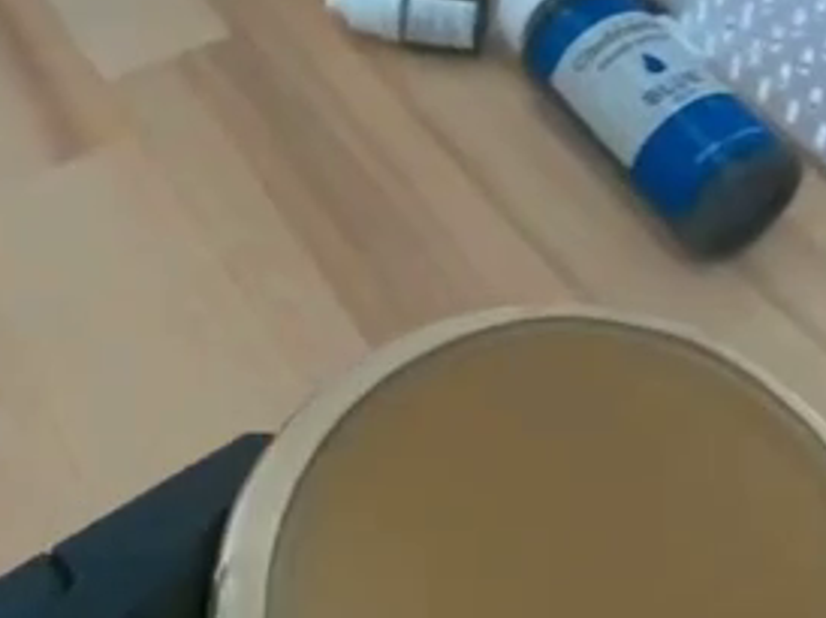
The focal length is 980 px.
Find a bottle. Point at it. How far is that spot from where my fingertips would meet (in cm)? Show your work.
Where the fingertips would meet: pixel (561, 474), depth ≈ 10.9 cm
Bottle: pixel (709, 164), depth ≈ 22.1 cm
Forward = object depth - fingertip depth = 22.1 - 10.9 = 11.2 cm
Right of the fingertips ≈ 4.5 cm
Down from the fingertips ≈ -5.1 cm
Distance = √(forward² + right² + down²) = √(11.2² + 4.5² + (-5.1)²) = 13.1 cm
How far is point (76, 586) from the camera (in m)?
0.07
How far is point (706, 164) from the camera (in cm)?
22.1
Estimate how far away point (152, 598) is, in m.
0.07
